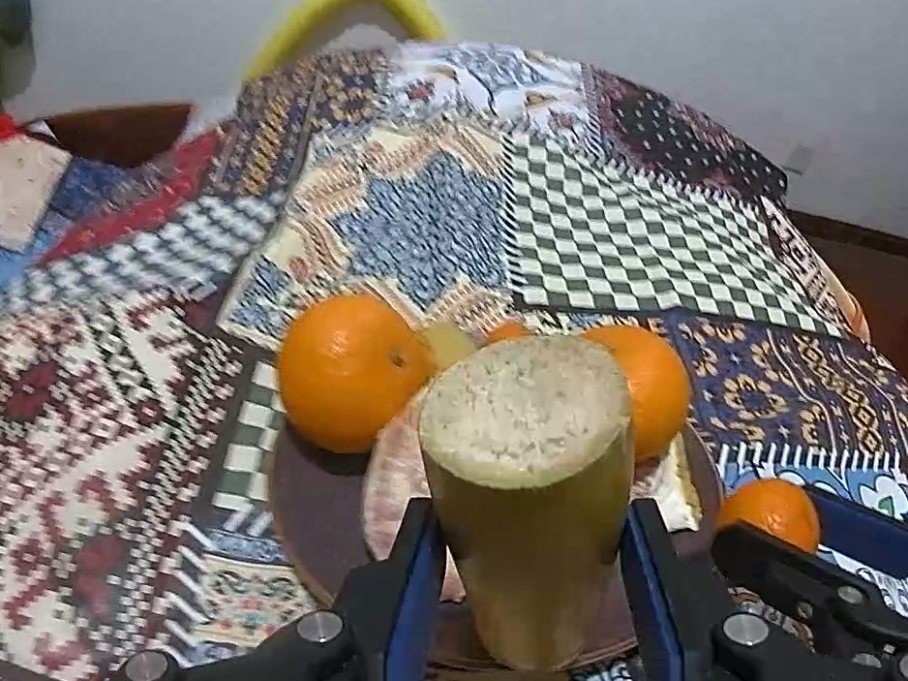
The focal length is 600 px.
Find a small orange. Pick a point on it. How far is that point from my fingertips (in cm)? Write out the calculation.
Where the fingertips would meet: at (536, 521), depth ≈ 13.1 cm
Small orange: at (349, 363), depth ≈ 21.9 cm
Forward = object depth - fingertip depth = 21.9 - 13.1 = 8.8 cm
Right of the fingertips ≈ -7.1 cm
Down from the fingertips ≈ -3.6 cm
Distance = √(forward² + right² + down²) = √(8.8² + (-7.1)² + (-3.6)²) = 11.9 cm
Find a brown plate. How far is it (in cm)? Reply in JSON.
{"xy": [317, 490], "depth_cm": 22.4}
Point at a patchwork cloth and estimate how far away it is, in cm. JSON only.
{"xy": [613, 240], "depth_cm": 42.7}
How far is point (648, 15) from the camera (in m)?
1.224
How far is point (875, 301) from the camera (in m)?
1.643
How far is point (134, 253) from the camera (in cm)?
32.7
